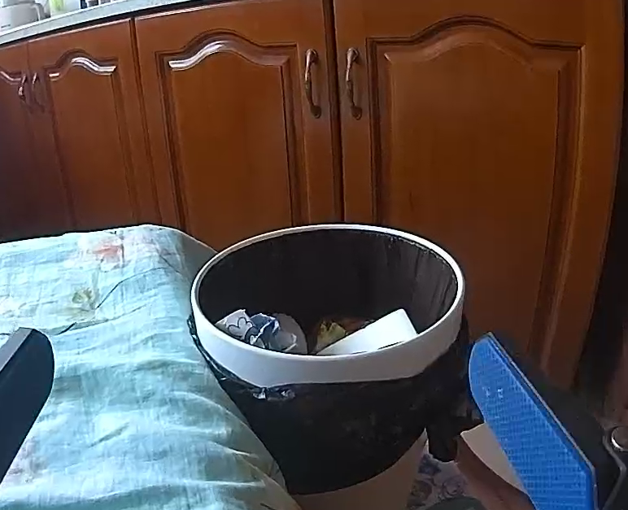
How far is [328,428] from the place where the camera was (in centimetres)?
28.9

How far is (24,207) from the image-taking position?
1.458m

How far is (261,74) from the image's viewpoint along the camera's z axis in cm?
85.0

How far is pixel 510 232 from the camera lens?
772 millimetres

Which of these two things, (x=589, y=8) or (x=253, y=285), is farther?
(x=589, y=8)

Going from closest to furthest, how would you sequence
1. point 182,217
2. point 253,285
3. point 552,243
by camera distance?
point 253,285
point 552,243
point 182,217

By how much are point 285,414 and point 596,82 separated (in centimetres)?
61.7

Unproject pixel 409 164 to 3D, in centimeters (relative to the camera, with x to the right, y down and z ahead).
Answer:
(15.8, -14.4, 80.4)

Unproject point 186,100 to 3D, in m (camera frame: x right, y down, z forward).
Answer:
(-0.254, -0.309, 0.953)

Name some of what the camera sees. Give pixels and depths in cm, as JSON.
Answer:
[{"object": "bin", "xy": [329, 366], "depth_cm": 29.0}]

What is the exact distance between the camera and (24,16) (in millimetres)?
1501

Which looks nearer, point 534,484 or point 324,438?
point 534,484

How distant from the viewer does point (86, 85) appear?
1083 mm

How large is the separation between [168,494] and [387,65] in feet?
2.284

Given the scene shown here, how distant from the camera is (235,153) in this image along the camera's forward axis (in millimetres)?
952

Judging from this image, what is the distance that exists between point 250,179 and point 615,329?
0.769 m

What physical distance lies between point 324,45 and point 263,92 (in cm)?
15.2

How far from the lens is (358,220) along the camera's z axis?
0.888m
